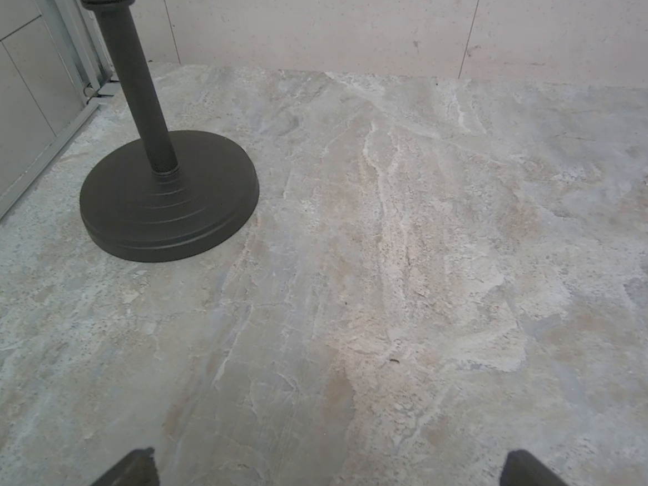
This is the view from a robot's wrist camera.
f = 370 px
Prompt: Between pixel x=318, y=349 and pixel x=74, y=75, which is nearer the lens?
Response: From the camera's viewpoint, the closer of pixel x=74, y=75 and pixel x=318, y=349 is pixel x=318, y=349.

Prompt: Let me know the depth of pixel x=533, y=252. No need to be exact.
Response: Pixel x=533, y=252 appears at a camera distance of 224 mm.

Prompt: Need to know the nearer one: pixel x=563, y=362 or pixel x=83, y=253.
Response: Between pixel x=563, y=362 and pixel x=83, y=253, the one that comes first in depth is pixel x=563, y=362.

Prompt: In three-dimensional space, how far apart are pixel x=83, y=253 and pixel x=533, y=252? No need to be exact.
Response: The actual distance between pixel x=83, y=253 and pixel x=533, y=252 is close to 272 mm.

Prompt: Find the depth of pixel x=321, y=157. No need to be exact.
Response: Pixel x=321, y=157 is at a depth of 284 mm.

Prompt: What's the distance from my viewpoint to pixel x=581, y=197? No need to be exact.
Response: In camera coordinates, pixel x=581, y=197 has a depth of 256 mm.

